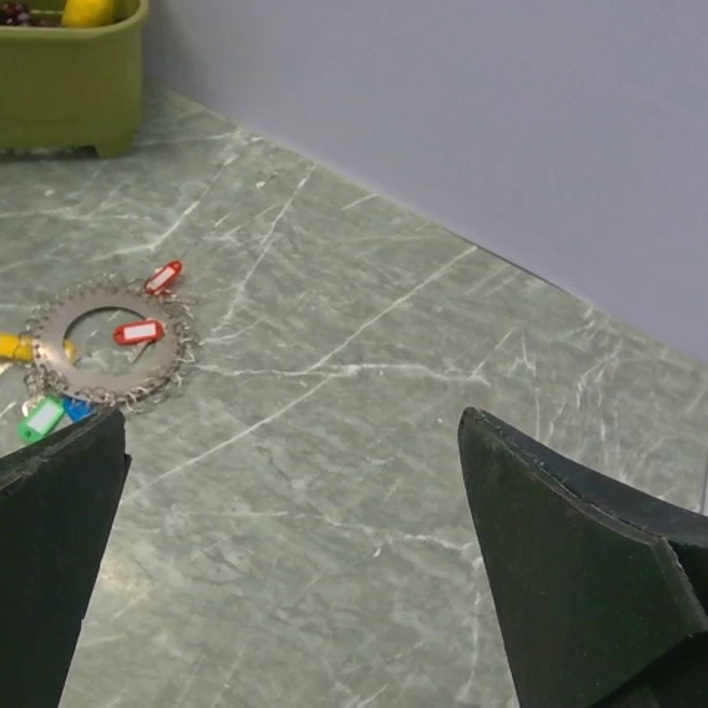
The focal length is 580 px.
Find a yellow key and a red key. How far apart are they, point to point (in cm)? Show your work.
Yellow key: at (0, 345), depth: about 52.9 cm
Red key: at (148, 331), depth: about 57.3 cm
Offset across the image: about 12.5 cm
Depth offset = 57.3 - 52.9 = 4.4 cm
Total distance = sqrt(offset across the image^2 + depth offset^2) = sqrt(12.5^2 + 4.4^2) = 13.3 cm
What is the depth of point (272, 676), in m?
0.423
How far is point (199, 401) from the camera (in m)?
0.545
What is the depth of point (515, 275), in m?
0.726
